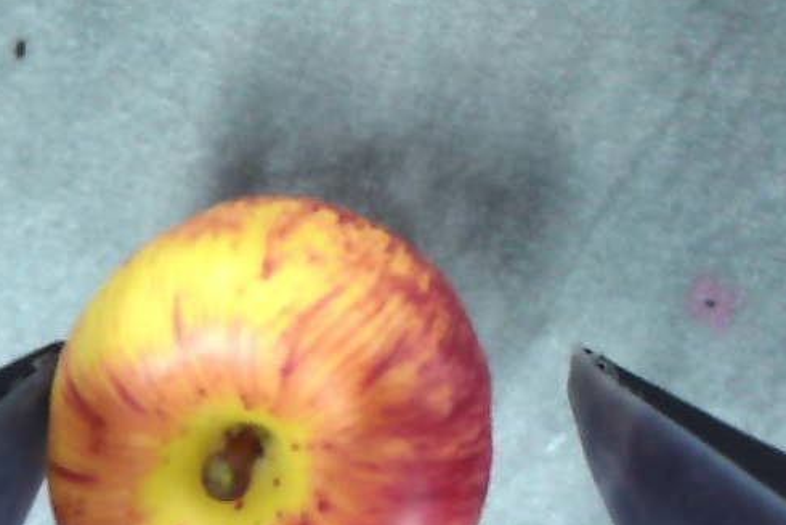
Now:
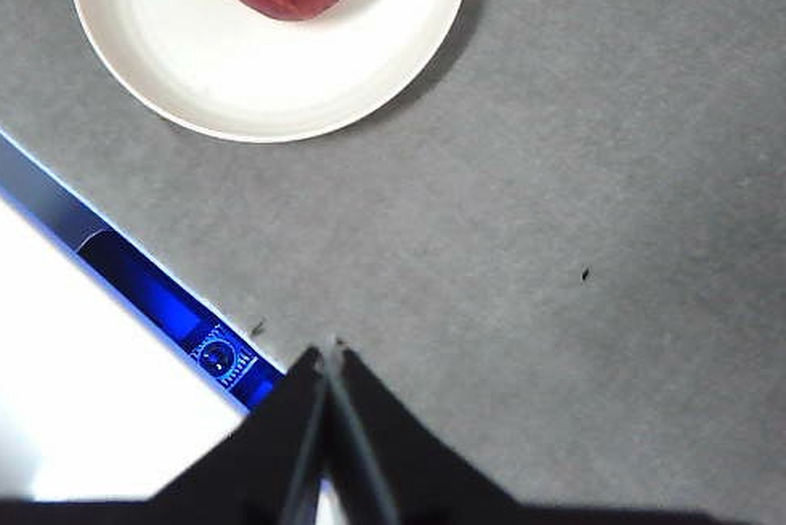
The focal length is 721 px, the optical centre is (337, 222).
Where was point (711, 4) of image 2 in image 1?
[369, 74]
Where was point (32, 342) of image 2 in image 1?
out of view
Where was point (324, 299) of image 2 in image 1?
out of view
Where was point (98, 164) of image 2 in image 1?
out of view
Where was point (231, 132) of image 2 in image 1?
out of view
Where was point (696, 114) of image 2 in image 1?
hidden
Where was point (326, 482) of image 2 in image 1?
on the gripper
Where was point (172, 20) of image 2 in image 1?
out of view
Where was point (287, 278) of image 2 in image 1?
out of view
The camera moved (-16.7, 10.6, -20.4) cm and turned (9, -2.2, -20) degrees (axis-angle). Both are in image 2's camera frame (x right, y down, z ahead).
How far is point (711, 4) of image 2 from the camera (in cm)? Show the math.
Match in image 1: (369, 74)
Lens distortion: small
Corrected for the turn = (369, 74) rotated by (-9, 2.2, 20) degrees = (424, 211)
Disparity in x = 424 - 711 = -287 px
Pixels from centre = 424 - 337 = 87 px
Depth = (focal length * move right - pixels from centre * move ahead) / disparity = (721 * (-16.7) - 87 * (-20.4)) / (-287) = (-12040.7 - (-1774.8)) / (-287) = -10265.9 / (-287) = 35.8 cm
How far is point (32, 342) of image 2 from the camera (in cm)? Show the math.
Match in image 1: out of view, so can't triangulate
Depth by eye ~ 35.6 cm
